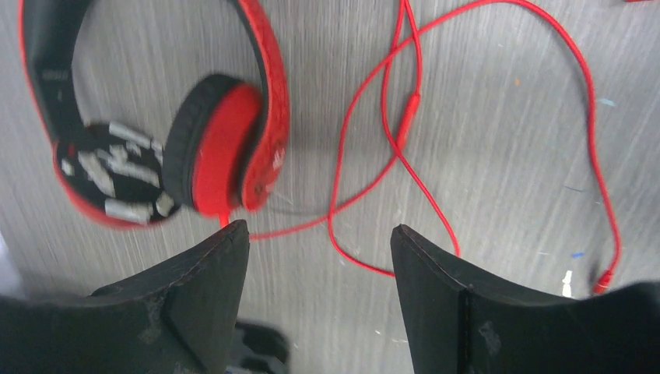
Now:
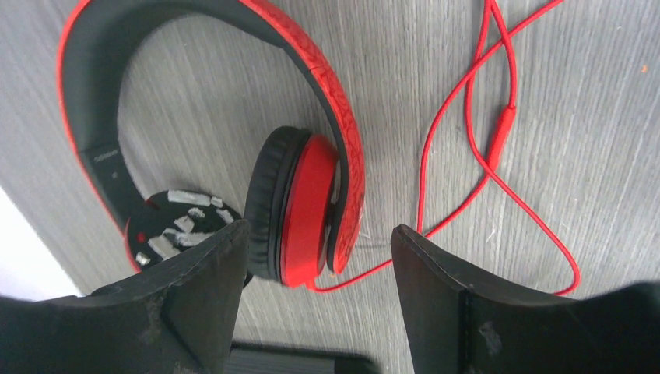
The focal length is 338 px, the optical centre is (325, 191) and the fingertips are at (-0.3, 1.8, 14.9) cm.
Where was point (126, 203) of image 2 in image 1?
[64, 122]
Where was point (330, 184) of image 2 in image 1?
[249, 125]
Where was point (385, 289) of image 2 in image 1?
[301, 259]
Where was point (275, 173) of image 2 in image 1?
[200, 110]
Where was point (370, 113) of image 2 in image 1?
[304, 82]
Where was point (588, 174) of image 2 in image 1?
[476, 168]
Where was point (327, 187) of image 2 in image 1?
[246, 127]
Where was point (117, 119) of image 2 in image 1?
[74, 45]
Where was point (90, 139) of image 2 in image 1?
[43, 54]
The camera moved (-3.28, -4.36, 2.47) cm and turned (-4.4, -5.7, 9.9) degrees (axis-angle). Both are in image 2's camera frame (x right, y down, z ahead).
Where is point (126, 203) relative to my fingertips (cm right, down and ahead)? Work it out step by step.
Same point in image 1: (64, 122)
Lens distortion: small
With the camera's turn undone = (64, 122) rotated by (4.4, 5.7, -9.9) degrees = (102, 141)
Parallax in y = 141 - 203 = -62 px
Pixels from centre = 141 - 191 = -50 px
Depth = (focal length * move down - pixels from centre * move ahead) / parallax = (338 * (-4.36) - (-50) * 2.47) / (-62) = (-1473.68 - (-123.5)) / (-62) = -1350.18 / (-62) = 21.8 cm
Right of the camera ~ -13.0 cm
Down from the camera ~ 0.8 cm
Offset = (right, down, depth) - fingertips = (-13.0, 0.8, 21.8) - (-0.3, 1.8, 14.9) = (-12.7, -1.0, 6.9) cm
Between the fingers? no
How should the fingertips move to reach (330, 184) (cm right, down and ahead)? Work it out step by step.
Same point in image 1: (249, 125)
Lens distortion: small
With the camera's turn undone = (249, 125) rotated by (4.4, 5.7, -9.9) degrees = (270, 110)
Parallax in y = 110 - 184 = -74 px
Pixels from centre = 110 - 191 = -81 px
Depth = (focal length * move down - pixels from centre * move ahead) / parallax = (338 * (-4.36) - (-81) * 2.47) / (-74) = (-1473.68 - (-200.07)) / (-74) = -1273.61 / (-74) = 17.2 cm
Right of the camera = (x - centre x) * depth / focal length = (330 - 325) * 17.2 / 338 = 0.3 cm
Down from the camera = (y - centre y) * depth / focal length = (184 - 191) * 17.2 / 338 = -0.4 cm
Offset = (right, down, depth) - fingertips = (0.3, -0.4, 17.2) - (-0.3, 1.8, 14.9) = (0.6, -2.2, 2.3) cm
Between the fingers? no
